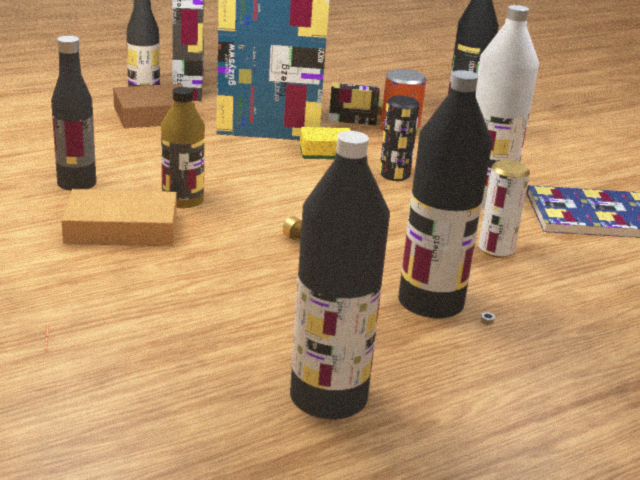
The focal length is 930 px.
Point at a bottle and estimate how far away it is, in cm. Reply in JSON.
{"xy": [73, 121], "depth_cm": 138.2}
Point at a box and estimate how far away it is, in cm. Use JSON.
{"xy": [119, 218], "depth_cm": 129.1}
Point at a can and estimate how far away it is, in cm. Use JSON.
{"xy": [399, 138], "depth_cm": 150.9}
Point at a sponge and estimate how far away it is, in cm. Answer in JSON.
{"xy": [319, 142], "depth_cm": 159.1}
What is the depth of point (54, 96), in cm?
137.7
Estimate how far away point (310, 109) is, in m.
1.644
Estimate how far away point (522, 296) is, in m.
1.258
